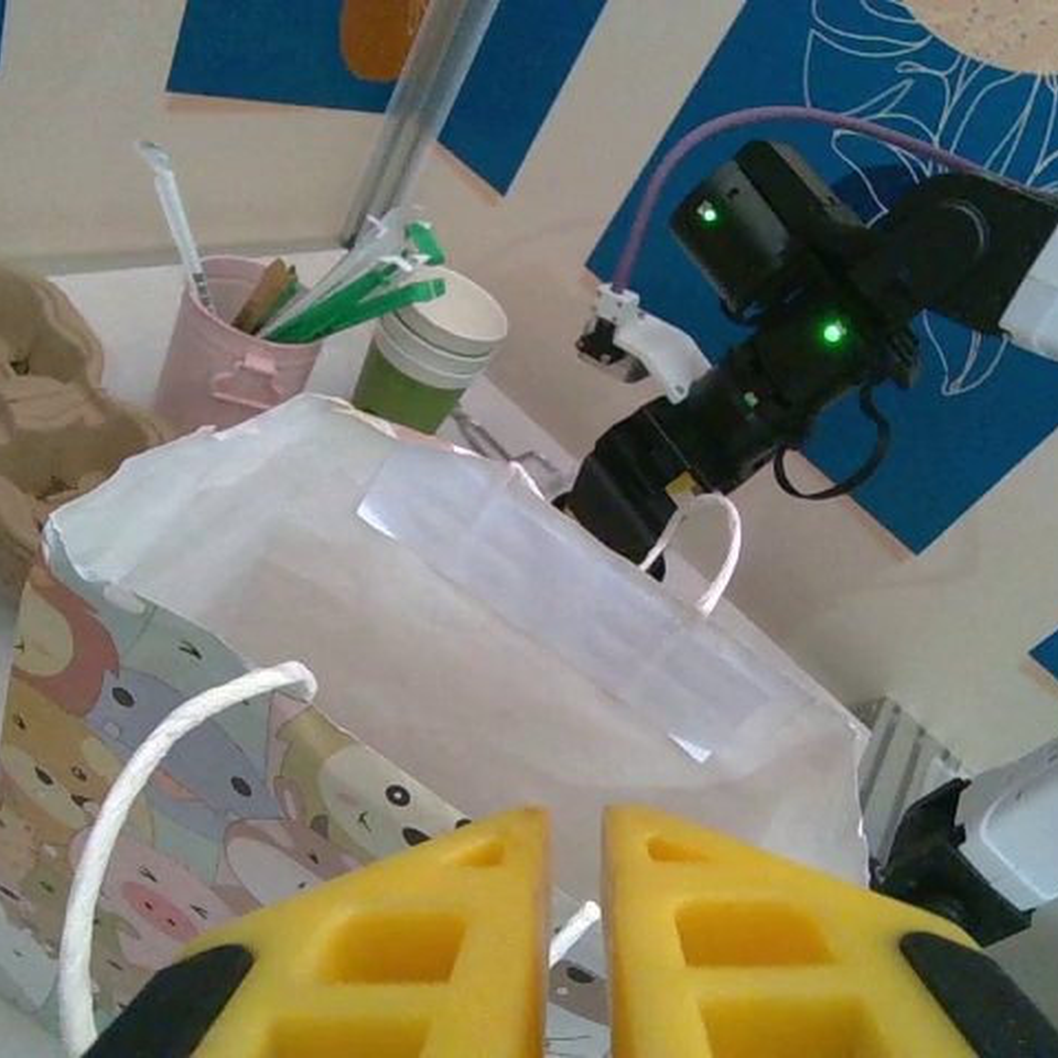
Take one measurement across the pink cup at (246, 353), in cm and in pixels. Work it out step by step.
Real size ≈ 8.6 cm
Edges: (172, 333), (310, 371)
Size in the image = sqrt((310 - 172)^2 + (371 - 333)^2) = 143 px
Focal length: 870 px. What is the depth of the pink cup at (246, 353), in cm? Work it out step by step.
Distance = focal length * real size / size in the image = 870 * 8.6 / 143 = 52.3 cm
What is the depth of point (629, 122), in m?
0.785
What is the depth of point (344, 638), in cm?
32.9
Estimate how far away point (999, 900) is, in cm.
46.6
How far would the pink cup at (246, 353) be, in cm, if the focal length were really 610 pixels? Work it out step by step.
Distance = focal length * real size / size in the image = 610 * 8.6 / 143 = 36.7 cm
